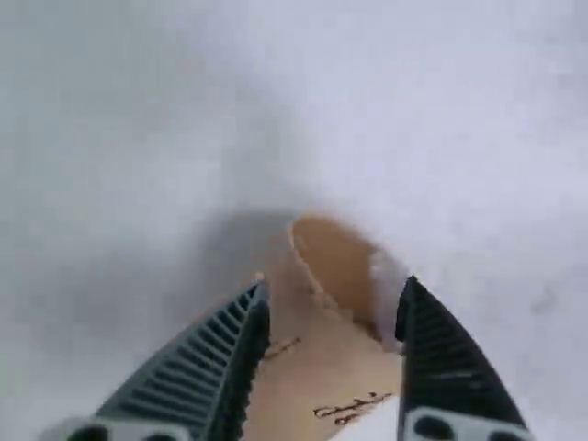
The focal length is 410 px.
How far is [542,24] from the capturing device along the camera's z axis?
16.9 cm

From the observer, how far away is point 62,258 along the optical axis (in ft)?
0.629

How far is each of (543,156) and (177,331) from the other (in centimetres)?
18.2

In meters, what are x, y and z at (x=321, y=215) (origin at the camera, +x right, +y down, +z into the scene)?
(0.012, -0.003, 0.186)

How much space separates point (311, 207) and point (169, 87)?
7.9cm

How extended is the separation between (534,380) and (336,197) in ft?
0.430

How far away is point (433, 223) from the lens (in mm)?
186

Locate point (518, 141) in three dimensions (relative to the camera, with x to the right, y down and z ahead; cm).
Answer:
(9.6, -3.5, 17.8)

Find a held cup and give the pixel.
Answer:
(307, 377)

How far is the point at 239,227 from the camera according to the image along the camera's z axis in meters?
0.187

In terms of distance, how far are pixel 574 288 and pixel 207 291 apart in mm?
169

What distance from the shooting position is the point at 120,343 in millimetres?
200

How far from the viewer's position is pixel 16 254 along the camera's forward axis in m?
0.192

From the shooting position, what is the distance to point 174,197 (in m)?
0.185

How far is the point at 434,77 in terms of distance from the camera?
6.85 inches
